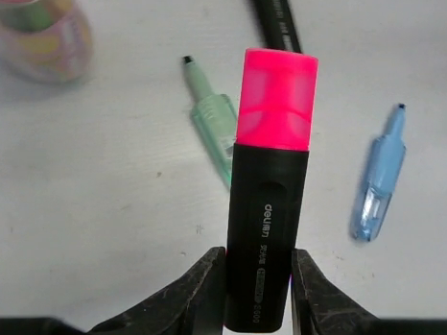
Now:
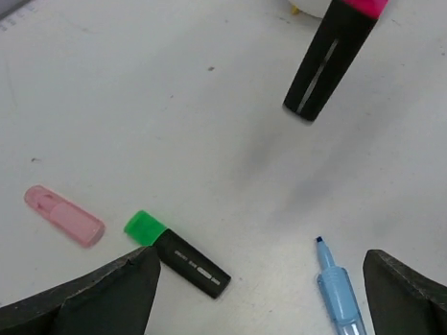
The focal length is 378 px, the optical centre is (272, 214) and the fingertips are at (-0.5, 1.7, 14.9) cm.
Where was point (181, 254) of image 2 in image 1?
[278, 7]
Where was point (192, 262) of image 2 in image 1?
[284, 25]
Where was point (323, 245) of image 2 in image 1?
[402, 113]
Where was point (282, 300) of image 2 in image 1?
[334, 132]
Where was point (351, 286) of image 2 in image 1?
[399, 166]
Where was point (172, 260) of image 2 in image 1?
[264, 8]
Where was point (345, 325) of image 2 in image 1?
[375, 195]
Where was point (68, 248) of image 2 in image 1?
out of view
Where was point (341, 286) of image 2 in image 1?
[392, 160]
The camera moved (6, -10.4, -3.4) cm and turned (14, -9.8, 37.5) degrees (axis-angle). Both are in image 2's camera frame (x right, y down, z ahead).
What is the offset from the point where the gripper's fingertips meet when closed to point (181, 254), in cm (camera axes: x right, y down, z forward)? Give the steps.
In image 1: (278, 7)
Lens distortion: small
Without the rotation = (278, 7) rotated by (-14, 9.8, -37.5) degrees = (248, 126)
Shift in y = 126 − 254 = -128 px
Pixels from centre = 126 − 214 = -88 px
Depth = (focal length × move down − pixels from centre × move ahead) / shift = (378 × (-10.4) − (-88) × (-3.4)) / (-128) = (-3931.2 − 299.2) / (-128) = -4230.4 / (-128) = 33.0 cm
Right of the camera = (x − centre x) × depth / focal length = (181 − 272) × 33.0 / 378 = -7.9 cm
Down from the camera = (y − centre y) × depth / focal length = (254 − 214) × 33.0 / 378 = 3.5 cm
From the fingertips = (right, down, depth) − fingertips = (-7.9, 3.5, 33.0) − (-0.5, 1.7, 14.9) = (-7.4, 1.8, 18.1) cm
Between the fingers? no
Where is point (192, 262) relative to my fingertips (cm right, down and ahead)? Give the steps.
In image 1: (284, 25)
Lens distortion: small
Without the rotation = (284, 25) rotated by (-14, 9.8, -37.5) degrees = (261, 134)
Shift in y = 134 − 262 = -128 px
Pixels from centre = 134 − 214 = -80 px
Depth = (focal length × move down − pixels from centre × move ahead) / shift = (378 × (-10.4) − (-80) × (-3.4)) / (-128) = (-3931.2 − 272) / (-128) = -4203.2 / (-128) = 32.8 cm
Right of the camera = (x − centre x) × depth / focal length = (192 − 272) × 32.8 / 378 = -6.9 cm
Down from the camera = (y − centre y) × depth / focal length = (262 − 214) × 32.8 / 378 = 4.2 cm
From the fingertips = (right, down, depth) − fingertips = (-6.9, 4.2, 32.8) − (-0.5, 1.7, 14.9) = (-6.4, 2.5, 17.9) cm
Between the fingers? no
